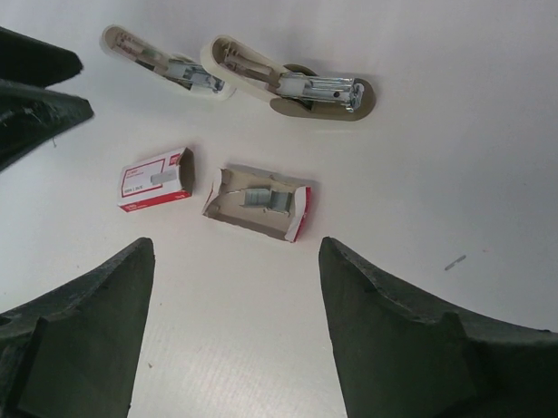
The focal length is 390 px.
- Estimate the straight-line distance from the gripper tips to the stapler at (293, 81). Give it in mm.
- approximately 149 mm
- The red-and-white box sleeve at (156, 179), left or right of the fingertips, and how much, in mm?
- left 63 mm
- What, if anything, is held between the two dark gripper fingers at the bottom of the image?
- Nothing
- How far forward must the end effector still travel before its fingertips draw level with the staples at (277, 200), in mm?
- approximately 85 mm
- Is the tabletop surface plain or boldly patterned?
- Plain
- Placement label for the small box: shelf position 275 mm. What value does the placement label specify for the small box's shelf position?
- 275 mm
- Compute the distance along the gripper's forward axis from the finger tips to the torn-open cardboard tray at (304, 214). Give it in mm.
- approximately 66 mm
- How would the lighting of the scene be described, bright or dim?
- Somewhat dim
